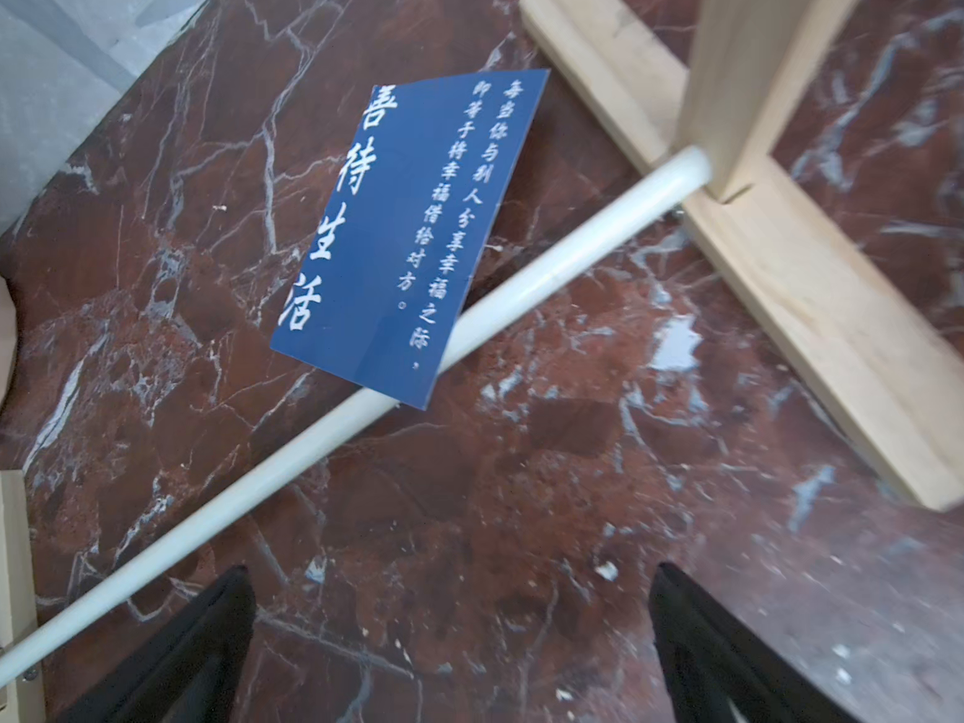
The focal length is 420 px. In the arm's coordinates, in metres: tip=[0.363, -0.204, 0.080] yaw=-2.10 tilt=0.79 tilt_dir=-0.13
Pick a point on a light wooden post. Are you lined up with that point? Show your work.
Light wooden post: at (893, 383)
Spot straight below the gripper: (517, 534)
Gap right in the picture: about 0.114 m
Gap up in the picture: about 0.046 m
Picture right, in the arm's axes = (cos(yaw), sin(yaw)) = (cos(-2.10), sin(-2.10)) = (-0.505, -0.863)
Picture up, in the arm's axes = (-sin(yaw), cos(yaw)) = (0.863, -0.505)
Move = gap right * picture right + gap up * picture up = 0.114 * (-0.505, -0.863) + 0.046 * (0.863, -0.505) = (-0.018, -0.122) m
New position = tip + move = (0.363, -0.204) + (-0.018, -0.122) = (0.345, -0.326) m
Distance to move = sqrt((-0.018)^2 + (-0.122)^2) = 0.123 m
Lined up (within 0.02 m)? 0.123 >= 0.02, so no
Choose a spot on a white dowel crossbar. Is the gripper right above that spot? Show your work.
White dowel crossbar: at (683, 174)
Spot straight below the gripper: (517, 534)
Gap right in the picture: about 0.067 m
Gap up in the picture: about 0.112 m
Picture right, in the arm's axes = (cos(yaw), sin(yaw)) = (cos(-2.10), sin(-2.10)) = (-0.505, -0.863)
Picture up, in the arm's axes = (-sin(yaw), cos(yaw)) = (0.863, -0.505)
Move = gap right * picture right + gap up * picture up = 0.067 * (-0.505, -0.863) + 0.112 * (0.863, -0.505) = (0.063, -0.114) m
New position = tip + move = (0.363, -0.204) + (0.063, -0.114) = (0.426, -0.318) m
Distance to move = sqrt(0.063^2 + (-0.114)^2) = 0.130 m
Lined up (within 0.02 m)? 0.130 >= 0.02, so no
